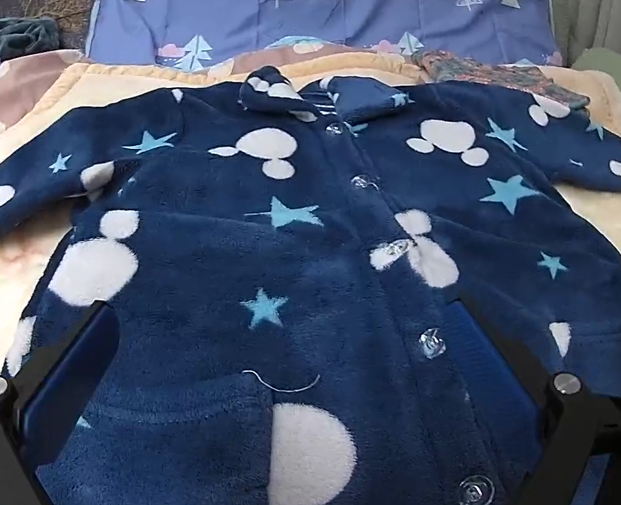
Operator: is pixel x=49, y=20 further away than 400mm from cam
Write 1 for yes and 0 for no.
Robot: 1
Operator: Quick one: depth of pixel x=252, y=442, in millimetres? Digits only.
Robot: 160
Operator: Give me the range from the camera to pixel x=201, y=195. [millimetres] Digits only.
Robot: 282
